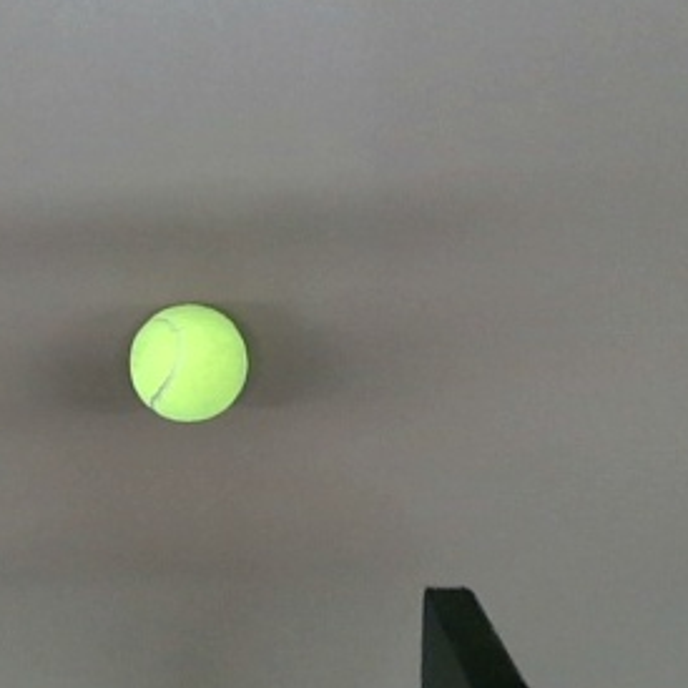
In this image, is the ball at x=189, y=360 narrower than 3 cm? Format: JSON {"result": false}
